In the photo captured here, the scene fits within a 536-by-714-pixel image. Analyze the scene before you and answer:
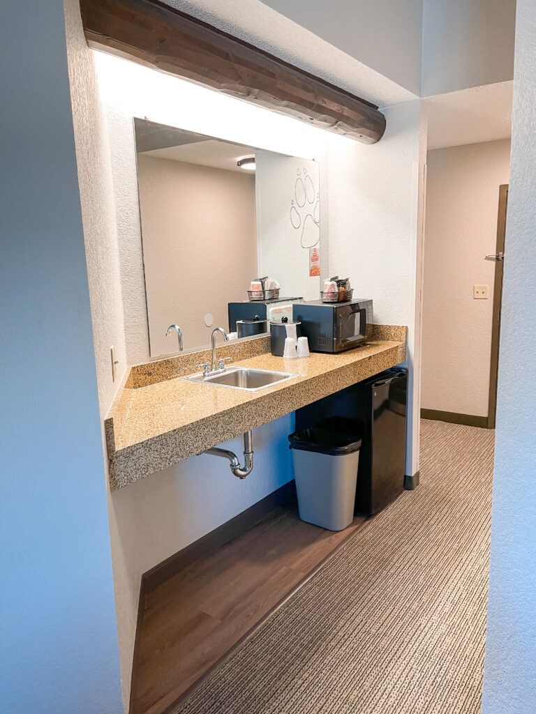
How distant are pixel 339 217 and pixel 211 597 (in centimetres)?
233

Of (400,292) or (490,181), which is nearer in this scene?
(400,292)

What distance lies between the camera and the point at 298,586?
90.0 inches

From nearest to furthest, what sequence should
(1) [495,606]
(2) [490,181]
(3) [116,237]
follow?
(1) [495,606] < (3) [116,237] < (2) [490,181]

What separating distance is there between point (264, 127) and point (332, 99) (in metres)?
0.46

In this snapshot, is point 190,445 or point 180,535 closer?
point 190,445

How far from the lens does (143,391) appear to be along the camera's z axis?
7.05 ft

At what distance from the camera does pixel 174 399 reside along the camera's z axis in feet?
6.62

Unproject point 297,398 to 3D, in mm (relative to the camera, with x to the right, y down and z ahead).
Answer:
(132, 185, 2252)

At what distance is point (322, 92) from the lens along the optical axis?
2445 mm

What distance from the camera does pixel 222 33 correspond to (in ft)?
6.24

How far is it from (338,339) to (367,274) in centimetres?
61

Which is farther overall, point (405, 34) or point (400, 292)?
point (400, 292)

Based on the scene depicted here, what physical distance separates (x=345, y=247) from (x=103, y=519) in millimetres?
2444

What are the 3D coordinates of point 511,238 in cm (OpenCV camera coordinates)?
(56, -27, 117)

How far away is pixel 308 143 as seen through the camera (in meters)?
3.16

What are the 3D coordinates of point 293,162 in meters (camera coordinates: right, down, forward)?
(0.16, -1.19, 3.08)

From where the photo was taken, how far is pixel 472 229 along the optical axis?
13.3 ft

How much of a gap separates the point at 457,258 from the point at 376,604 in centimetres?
295

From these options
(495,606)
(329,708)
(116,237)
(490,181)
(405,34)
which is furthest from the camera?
(490,181)

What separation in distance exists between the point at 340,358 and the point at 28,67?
198 cm

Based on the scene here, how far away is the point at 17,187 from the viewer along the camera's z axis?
3.77 ft

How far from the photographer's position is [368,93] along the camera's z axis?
274 cm
